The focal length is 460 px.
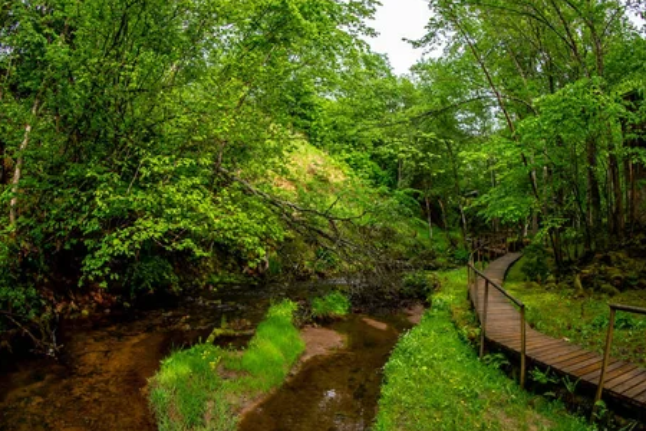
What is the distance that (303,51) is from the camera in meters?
13.6

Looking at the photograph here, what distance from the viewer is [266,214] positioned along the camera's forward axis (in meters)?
12.1

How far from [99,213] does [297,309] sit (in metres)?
6.72

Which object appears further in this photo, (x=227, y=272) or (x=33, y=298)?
(x=227, y=272)

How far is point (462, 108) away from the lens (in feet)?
83.4

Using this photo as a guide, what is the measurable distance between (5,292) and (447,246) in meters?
28.5

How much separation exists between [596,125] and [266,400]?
10196 mm

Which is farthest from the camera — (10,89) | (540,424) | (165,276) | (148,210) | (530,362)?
(165,276)

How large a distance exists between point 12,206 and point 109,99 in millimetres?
3015

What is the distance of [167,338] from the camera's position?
1199cm

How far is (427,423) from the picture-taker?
7.50 m

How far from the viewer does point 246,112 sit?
37.0 ft

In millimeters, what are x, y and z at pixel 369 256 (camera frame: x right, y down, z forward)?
(1315, 1143, 12732)

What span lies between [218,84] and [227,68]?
2.68 ft

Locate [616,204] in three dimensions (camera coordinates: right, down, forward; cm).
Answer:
(1008, -37, 1513)

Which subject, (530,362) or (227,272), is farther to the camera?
(227,272)

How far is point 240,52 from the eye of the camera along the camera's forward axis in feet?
40.6

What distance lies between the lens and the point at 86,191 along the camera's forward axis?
9962 mm

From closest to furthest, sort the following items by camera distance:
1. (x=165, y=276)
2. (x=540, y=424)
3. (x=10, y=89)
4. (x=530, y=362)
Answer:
(x=540, y=424) → (x=530, y=362) → (x=10, y=89) → (x=165, y=276)

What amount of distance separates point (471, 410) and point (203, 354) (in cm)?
569

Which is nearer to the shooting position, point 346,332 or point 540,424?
point 540,424

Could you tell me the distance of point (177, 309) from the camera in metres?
14.6

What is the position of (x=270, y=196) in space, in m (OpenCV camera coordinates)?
(-1.37, -0.51, 12.46)
